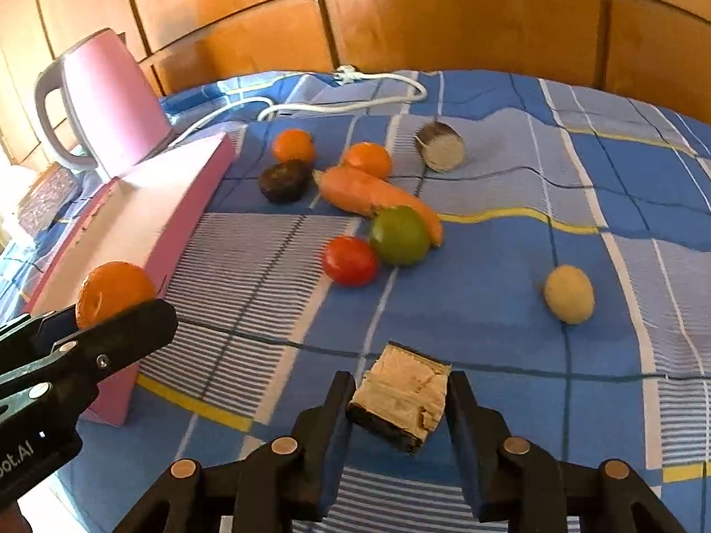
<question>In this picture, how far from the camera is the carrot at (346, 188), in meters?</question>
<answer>Approximately 0.21 meters.</answer>
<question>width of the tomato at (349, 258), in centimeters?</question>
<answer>I'd put it at 3 centimeters.</answer>
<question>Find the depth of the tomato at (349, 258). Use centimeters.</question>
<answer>About 18 centimeters.</answer>
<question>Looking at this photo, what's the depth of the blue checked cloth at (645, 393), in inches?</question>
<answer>The blue checked cloth at (645, 393) sits about 5 inches away.</answer>
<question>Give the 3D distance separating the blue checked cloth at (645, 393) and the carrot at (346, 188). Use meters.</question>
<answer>My estimate is 0.21 meters.</answer>
